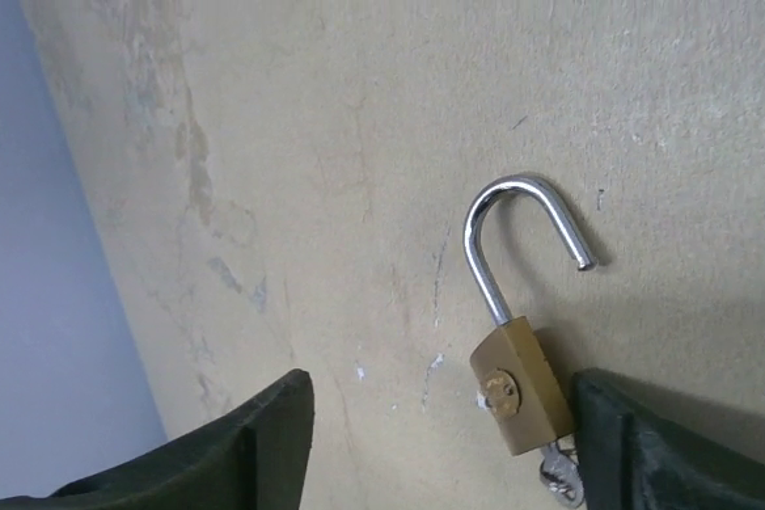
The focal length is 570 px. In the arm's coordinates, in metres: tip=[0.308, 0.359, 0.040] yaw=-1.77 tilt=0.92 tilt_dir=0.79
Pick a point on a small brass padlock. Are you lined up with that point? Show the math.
Small brass padlock: at (520, 390)
Going straight down, the gripper lands at: (485, 362)
Error right in the picture ≈ 0.014 m
Error up in the picture ≈ -0.002 m
Picture right, in the arm's axes = (cos(yaw), sin(yaw)) = (cos(-1.77), sin(-1.77)) = (-0.198, -0.980)
Picture up, in the arm's axes = (-sin(yaw), cos(yaw)) = (0.980, -0.198)
Move = error right × picture right + error up × picture up = 0.014 × (-0.198, -0.980) + (-0.002) × (0.980, -0.198) = (-0.005, -0.013) m
Target = tip + move = (0.308, 0.359) + (-0.005, -0.013) = (0.303, 0.346) m
Distance to move = √((-0.005)² + (-0.013)²) = 0.014 m
Lined up (within 0.02 m)? 0.014 < 0.02, so yes
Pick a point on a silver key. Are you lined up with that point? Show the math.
Silver key: at (559, 475)
Going straight down, the gripper lands at: (485, 362)
Error right in the picture ≈ 0.020 m
Error up in the picture ≈ -0.034 m
Picture right, in the arm's axes = (cos(yaw), sin(yaw)) = (cos(-1.77), sin(-1.77)) = (-0.198, -0.980)
Picture up, in the arm's axes = (-sin(yaw), cos(yaw)) = (0.980, -0.198)
Move = error right × picture right + error up × picture up = 0.020 × (-0.198, -0.980) + (-0.034) × (0.980, -0.198) = (-0.037, -0.013) m
Target = tip + move = (0.308, 0.359) + (-0.037, -0.013) = (0.271, 0.346) m
Distance to move = √((-0.037)² + (-0.013)²) = 0.039 m
Lined up (within 0.02 m)? 0.039 ≥ 0.02, so no
